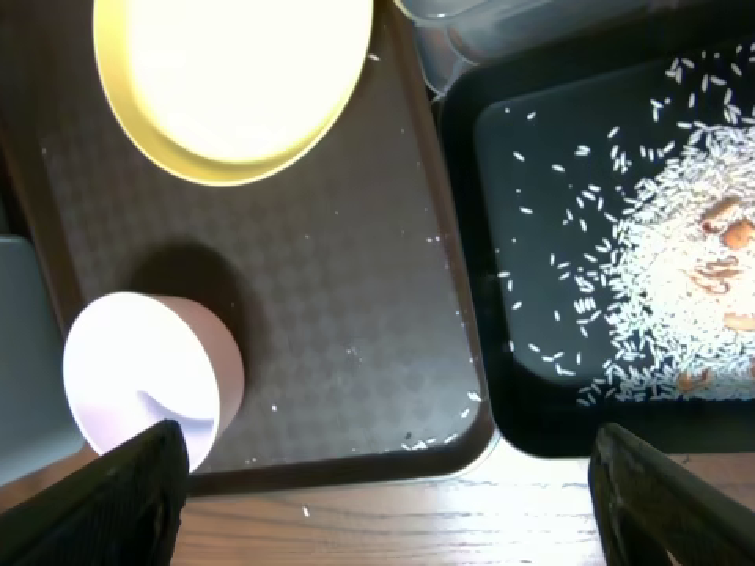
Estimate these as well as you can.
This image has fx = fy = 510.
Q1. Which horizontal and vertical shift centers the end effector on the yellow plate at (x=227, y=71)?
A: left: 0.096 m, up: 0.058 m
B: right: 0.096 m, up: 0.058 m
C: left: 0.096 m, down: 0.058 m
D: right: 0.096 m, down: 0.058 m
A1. A

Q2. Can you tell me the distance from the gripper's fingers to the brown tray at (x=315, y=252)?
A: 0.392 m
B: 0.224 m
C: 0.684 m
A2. B

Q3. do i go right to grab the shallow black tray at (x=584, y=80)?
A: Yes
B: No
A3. A

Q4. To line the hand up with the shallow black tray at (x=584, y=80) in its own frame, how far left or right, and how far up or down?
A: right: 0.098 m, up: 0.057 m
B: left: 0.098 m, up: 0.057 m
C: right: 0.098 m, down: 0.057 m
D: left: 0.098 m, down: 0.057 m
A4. A

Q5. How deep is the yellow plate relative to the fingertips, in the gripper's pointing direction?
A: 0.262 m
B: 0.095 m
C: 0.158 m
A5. A

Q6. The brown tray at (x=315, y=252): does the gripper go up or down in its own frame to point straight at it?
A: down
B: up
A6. A

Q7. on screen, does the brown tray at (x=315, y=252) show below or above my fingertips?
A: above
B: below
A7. A

